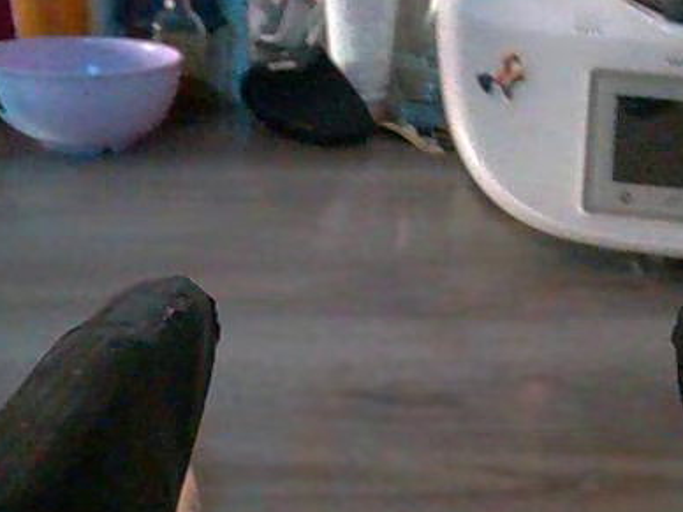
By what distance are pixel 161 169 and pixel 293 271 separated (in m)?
0.17

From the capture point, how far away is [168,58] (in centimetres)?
55.7

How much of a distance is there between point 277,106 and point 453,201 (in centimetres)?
18.2

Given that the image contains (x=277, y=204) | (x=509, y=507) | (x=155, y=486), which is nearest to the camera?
(x=155, y=486)

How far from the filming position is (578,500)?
227 millimetres

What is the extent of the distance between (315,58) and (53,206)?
0.23 m

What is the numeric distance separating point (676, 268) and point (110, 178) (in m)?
0.35

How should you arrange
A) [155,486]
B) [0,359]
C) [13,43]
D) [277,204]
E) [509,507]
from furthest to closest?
1. [13,43]
2. [277,204]
3. [0,359]
4. [509,507]
5. [155,486]

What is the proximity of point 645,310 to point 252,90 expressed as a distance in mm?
360

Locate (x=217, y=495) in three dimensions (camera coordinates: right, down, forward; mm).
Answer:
(-39, 75, 224)

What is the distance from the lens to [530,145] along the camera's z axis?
380 millimetres

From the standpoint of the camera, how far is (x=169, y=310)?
0.280 ft

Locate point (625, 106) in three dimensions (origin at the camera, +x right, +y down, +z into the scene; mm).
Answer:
(152, -80, 381)

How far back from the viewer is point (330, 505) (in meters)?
0.22

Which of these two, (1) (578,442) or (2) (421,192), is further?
(2) (421,192)

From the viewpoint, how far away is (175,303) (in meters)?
0.09

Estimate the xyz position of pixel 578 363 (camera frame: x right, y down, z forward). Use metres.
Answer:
(0.100, 0.046, 0.298)

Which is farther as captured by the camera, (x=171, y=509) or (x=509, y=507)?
(x=509, y=507)

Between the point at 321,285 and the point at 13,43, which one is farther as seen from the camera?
the point at 13,43

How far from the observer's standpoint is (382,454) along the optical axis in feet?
0.80

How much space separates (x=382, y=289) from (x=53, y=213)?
203 millimetres

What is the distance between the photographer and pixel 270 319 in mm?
324

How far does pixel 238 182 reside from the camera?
482 millimetres
